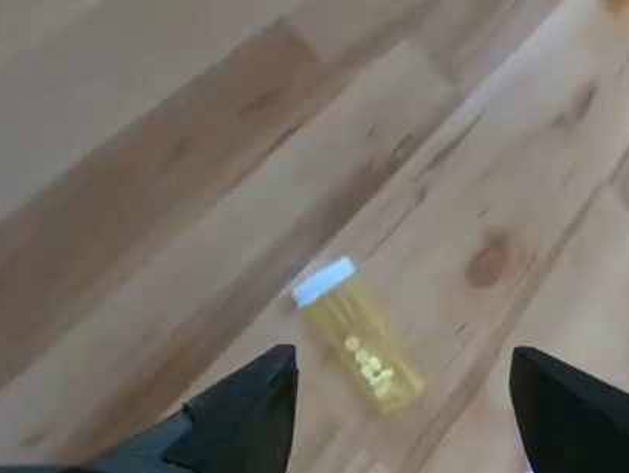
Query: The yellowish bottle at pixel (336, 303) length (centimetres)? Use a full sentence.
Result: The object referred to as the yellowish bottle at pixel (336, 303) is roughly 7.1 centimetres long.
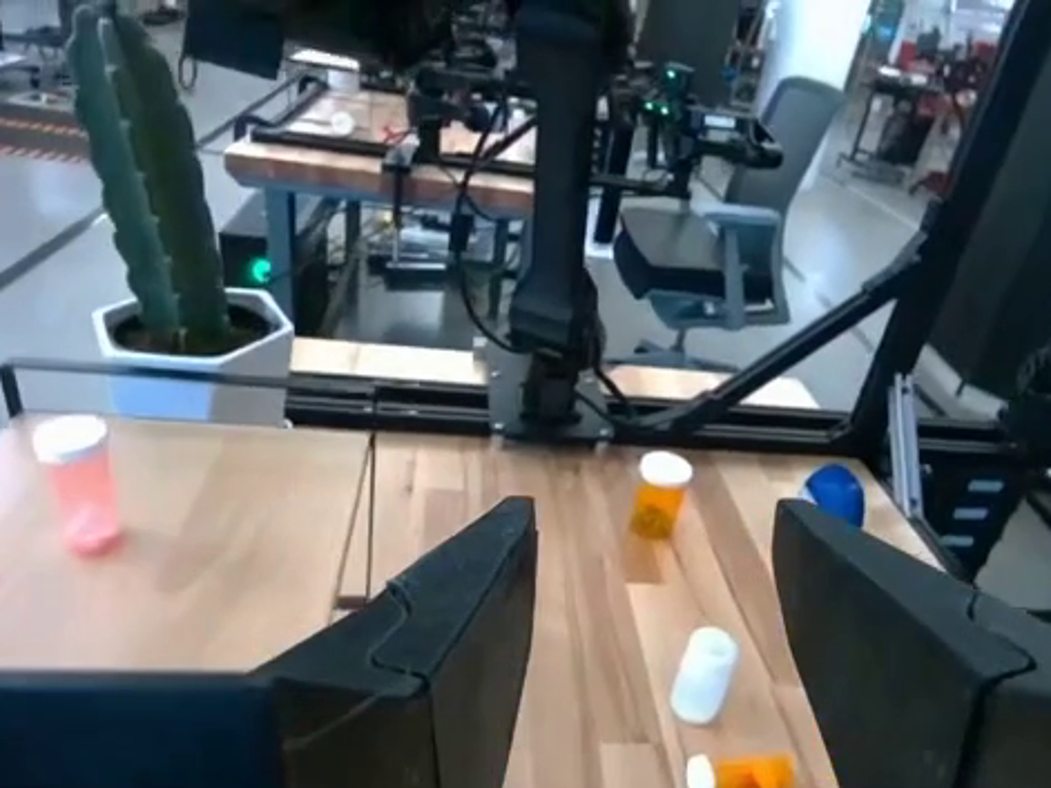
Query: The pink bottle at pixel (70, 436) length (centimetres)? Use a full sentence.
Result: The object referred to as the pink bottle at pixel (70, 436) is roughly 6.7 centimetres long.
